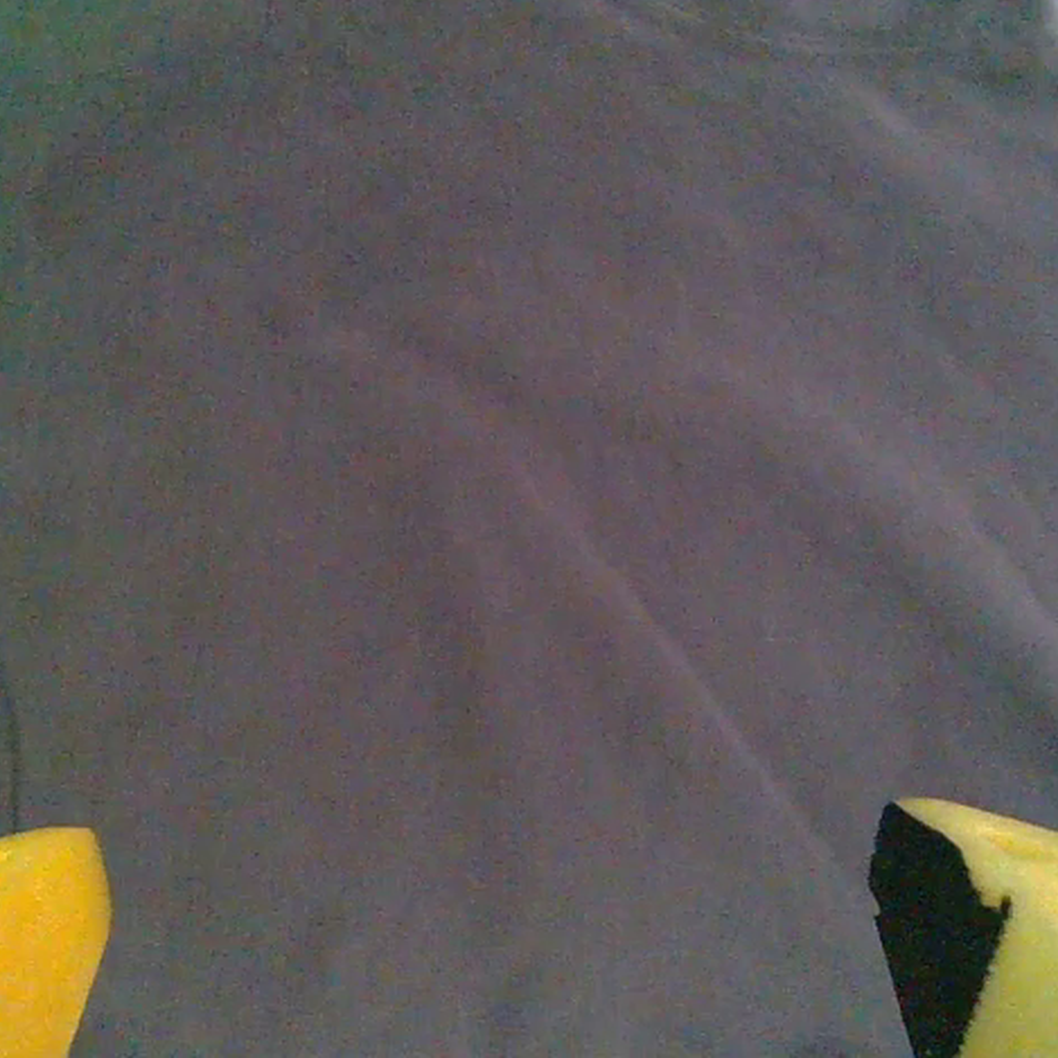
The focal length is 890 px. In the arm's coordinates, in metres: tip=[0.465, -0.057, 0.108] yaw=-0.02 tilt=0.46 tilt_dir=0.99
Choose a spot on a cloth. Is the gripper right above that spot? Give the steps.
Cloth: at (538, 447)
Going straight down, the gripper lands at: (376, 662)
Gap right in the picture ~ 0.034 m
Gap up in the picture ~ 0.043 m
Picture right, in the arm's axes = (cos(yaw), sin(yaw)) = (cos(-0.02), sin(-0.02)) = (1.000, -0.020)
Picture up, in the arm's axes = (-sin(yaw), cos(yaw)) = (0.020, 1.000)
Move = gap right * picture right + gap up * picture up = 0.034 * (1.000, -0.020) + 0.043 * (0.020, 1.000) = (0.035, 0.042) m
Goal = tip + move = (0.465, -0.057) + (0.035, 0.042) = (0.500, -0.015) m
Length of the move = sqrt(0.035**2 + 0.042**2) = 0.055 m
Lined up (within 0.02 m)? 0.055 >= 0.02, so no
